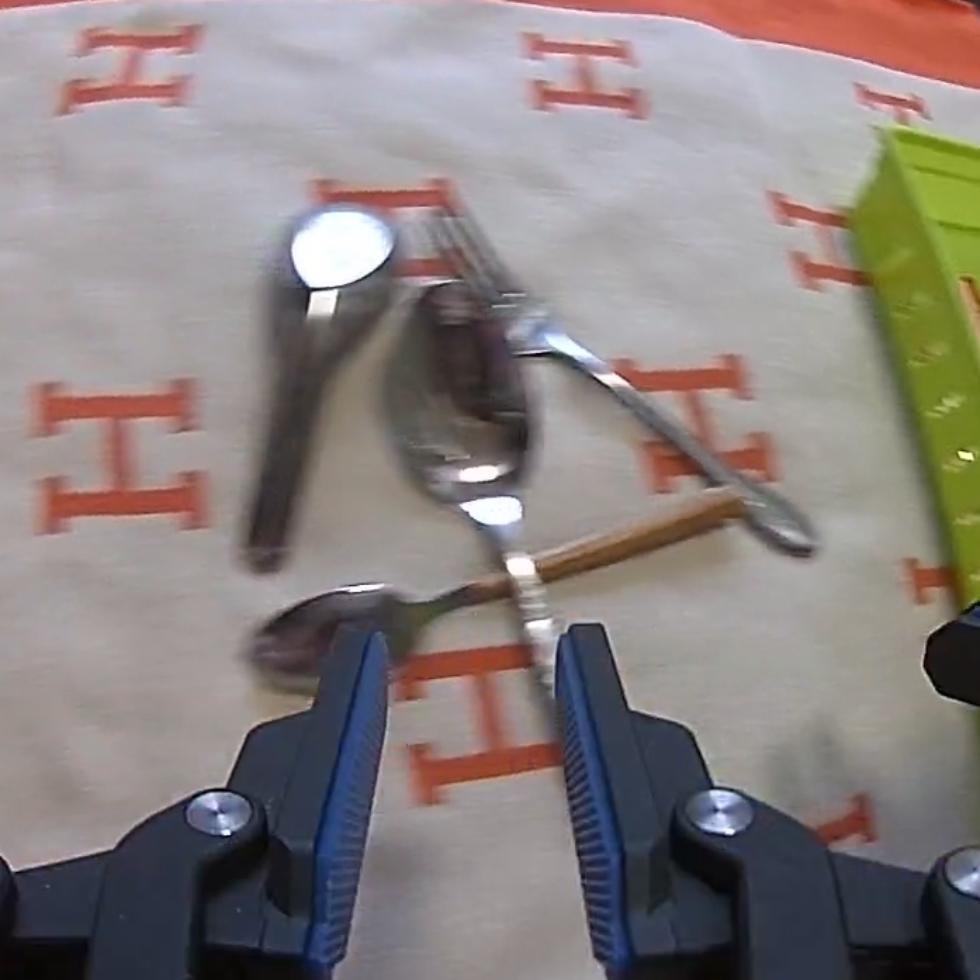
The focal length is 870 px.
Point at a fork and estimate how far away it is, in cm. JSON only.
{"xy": [539, 338], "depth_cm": 26.5}
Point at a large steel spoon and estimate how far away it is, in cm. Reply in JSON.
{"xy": [461, 421], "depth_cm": 23.7}
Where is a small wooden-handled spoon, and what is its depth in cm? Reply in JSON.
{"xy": [288, 643], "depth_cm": 20.8}
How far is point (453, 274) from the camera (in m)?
0.27
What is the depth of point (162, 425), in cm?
22.7
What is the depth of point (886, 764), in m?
0.23
